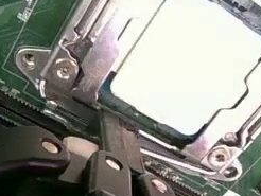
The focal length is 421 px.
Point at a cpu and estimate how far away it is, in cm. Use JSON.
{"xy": [197, 54], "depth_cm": 14.2}
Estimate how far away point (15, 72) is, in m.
0.155
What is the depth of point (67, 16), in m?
0.144
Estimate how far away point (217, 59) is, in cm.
14.3
